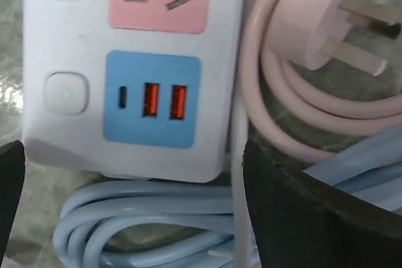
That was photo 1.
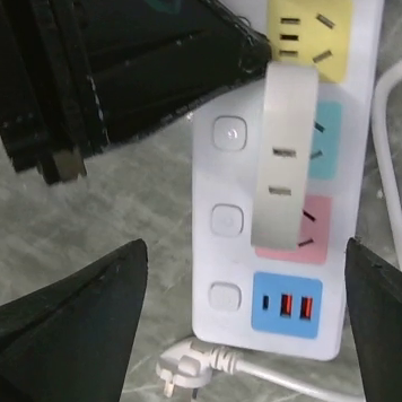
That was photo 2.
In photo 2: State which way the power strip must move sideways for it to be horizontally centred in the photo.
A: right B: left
B
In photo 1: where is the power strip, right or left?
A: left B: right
A
